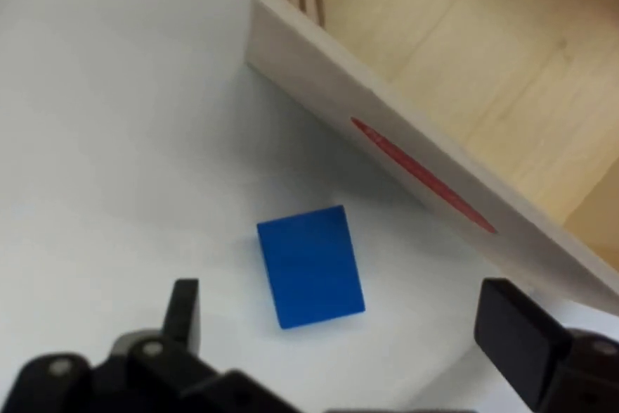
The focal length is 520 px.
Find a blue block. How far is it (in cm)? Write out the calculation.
Pixel: (311, 266)
Edge pixels: (299, 214), (323, 321)
Span in the image = √((323 − 299)² + (321 − 214)²) = 110 px
Real span ≈ 3.7 cm
Distance from the camera = focal length × real span ÷ span in the image = 520 × 3.7 ÷ 110 = 17.5 cm
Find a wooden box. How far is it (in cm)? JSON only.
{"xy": [503, 77], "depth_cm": 18.0}
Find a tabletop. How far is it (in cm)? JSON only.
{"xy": [32, 197], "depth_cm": 18.3}
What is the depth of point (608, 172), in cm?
18.3
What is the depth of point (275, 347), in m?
0.191
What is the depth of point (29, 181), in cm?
18.3
